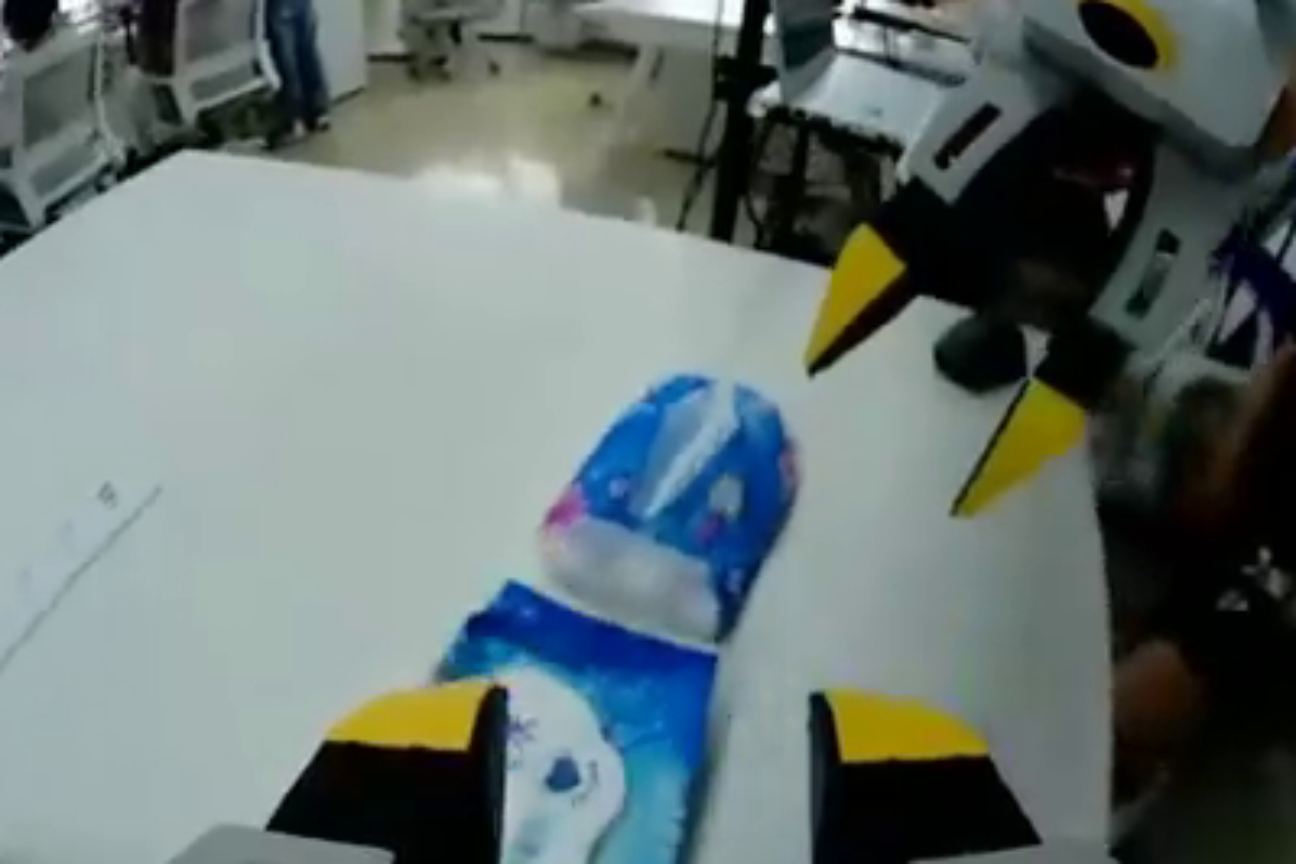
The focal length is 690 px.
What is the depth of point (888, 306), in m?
0.199
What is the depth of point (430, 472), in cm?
38.9
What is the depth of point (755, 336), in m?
0.522
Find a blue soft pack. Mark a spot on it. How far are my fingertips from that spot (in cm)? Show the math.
Where the fingertips would meet: pixel (645, 639), depth ~ 12.4 cm
Blue soft pack: pixel (664, 527), depth ~ 31.1 cm
Forward = object depth - fingertip depth = 31.1 - 12.4 = 18.7 cm
Right of the fingertips ~ 0.5 cm
Down from the fingertips ~ 2.0 cm
Total distance = sqrt(forward**2 + right**2 + down**2) = sqrt(18.7**2 + 0.5**2 + 2.0**2) = 18.8 cm
